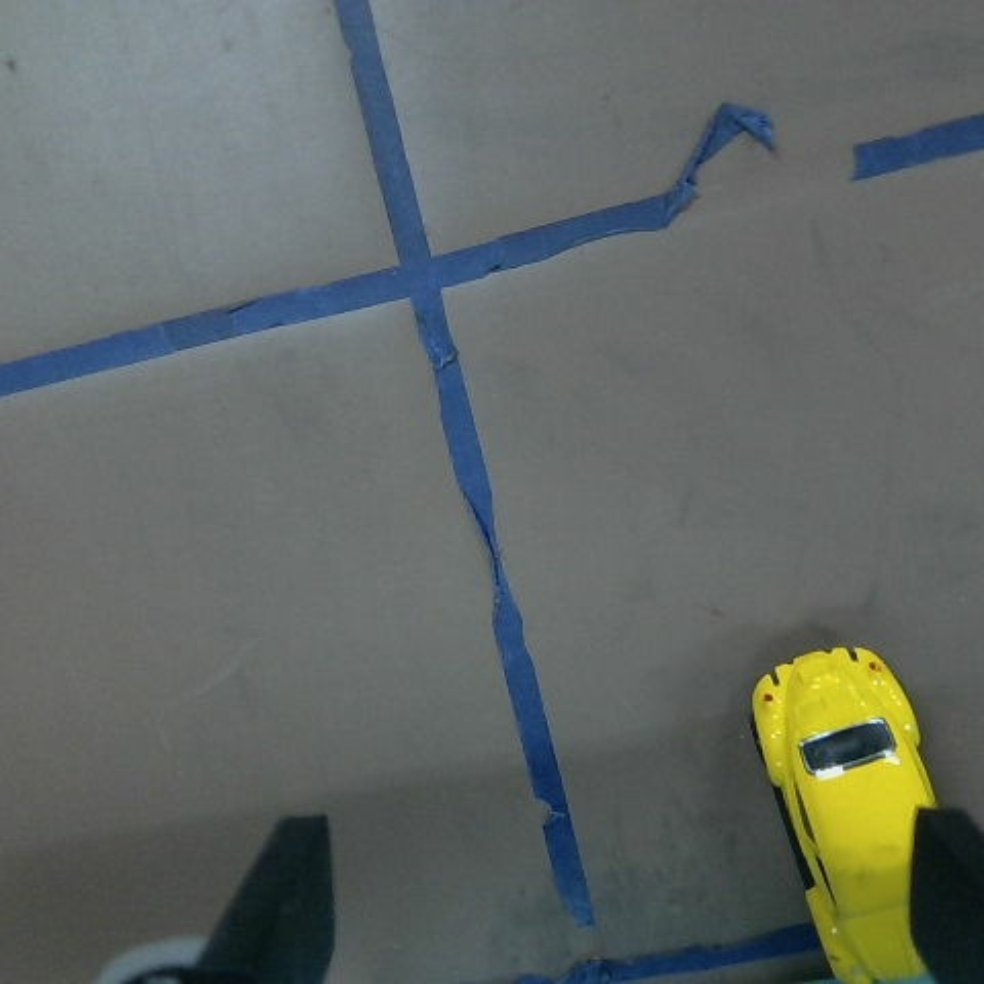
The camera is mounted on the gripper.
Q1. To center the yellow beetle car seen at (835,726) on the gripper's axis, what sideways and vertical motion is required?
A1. right: 72mm, down: 21mm

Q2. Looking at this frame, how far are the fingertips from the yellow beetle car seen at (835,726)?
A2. roughly 138mm

